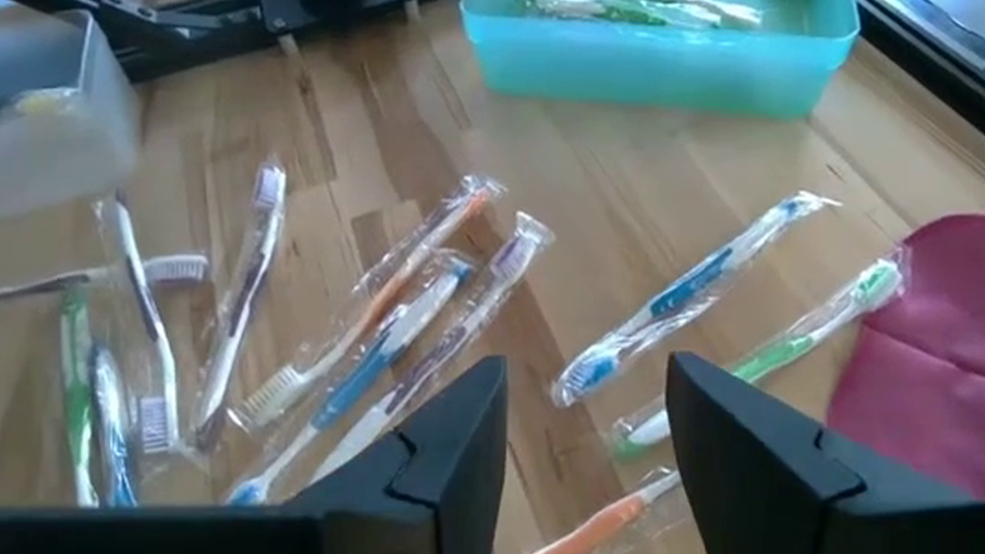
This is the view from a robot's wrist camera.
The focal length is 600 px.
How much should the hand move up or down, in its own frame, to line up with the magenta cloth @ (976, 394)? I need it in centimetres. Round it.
Should be 10 cm down.
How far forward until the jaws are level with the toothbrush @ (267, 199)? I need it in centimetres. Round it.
Approximately 28 cm.
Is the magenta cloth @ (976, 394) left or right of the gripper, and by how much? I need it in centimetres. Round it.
That's 20 cm to the right.
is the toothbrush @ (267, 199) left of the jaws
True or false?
true
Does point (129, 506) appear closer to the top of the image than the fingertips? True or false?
False.
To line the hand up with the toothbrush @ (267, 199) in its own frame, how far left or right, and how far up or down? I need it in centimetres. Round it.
Go 19 cm to the left and 4 cm down.
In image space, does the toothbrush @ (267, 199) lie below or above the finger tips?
The toothbrush @ (267, 199) appears above the finger tips in the frame.
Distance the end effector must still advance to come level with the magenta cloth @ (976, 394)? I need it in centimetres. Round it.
Roughly 15 cm.
